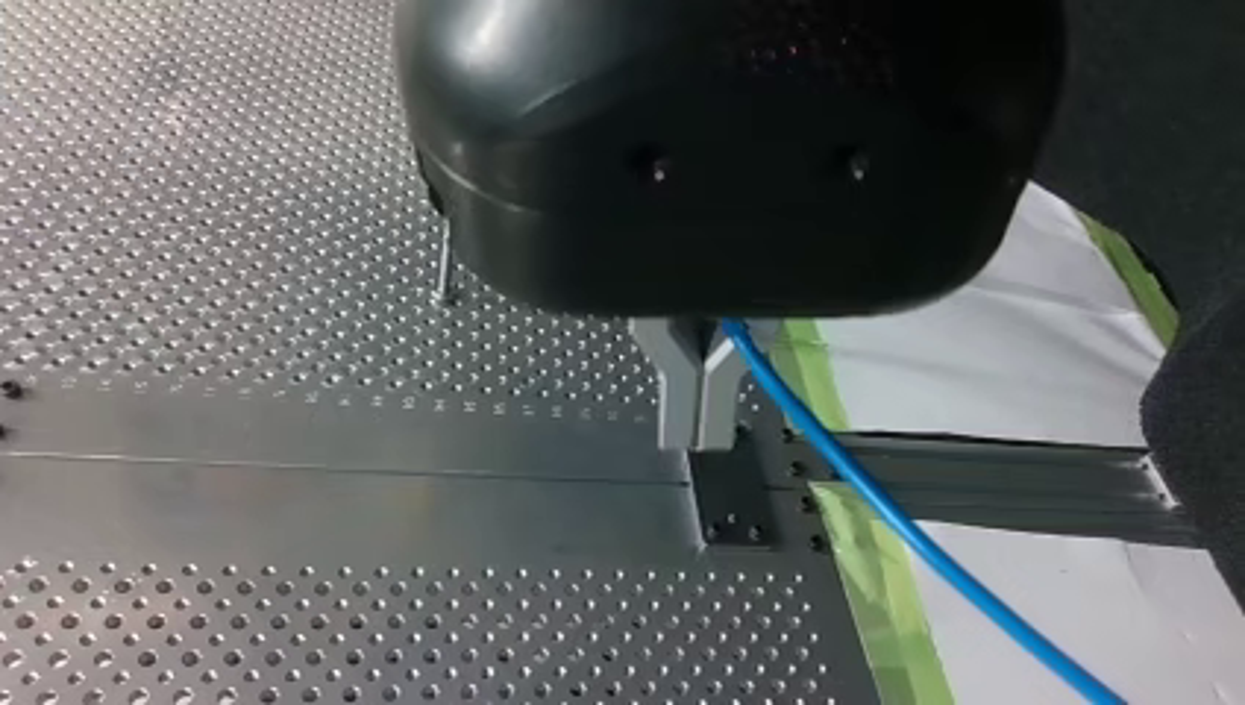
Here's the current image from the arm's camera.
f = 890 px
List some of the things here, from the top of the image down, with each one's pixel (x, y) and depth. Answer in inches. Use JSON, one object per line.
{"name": "white paper sheet", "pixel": [1049, 345], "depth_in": 31.7}
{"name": "black metal plate", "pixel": [732, 494], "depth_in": 23.7}
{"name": "white paper sheet", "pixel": [1155, 624], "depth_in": 24.7}

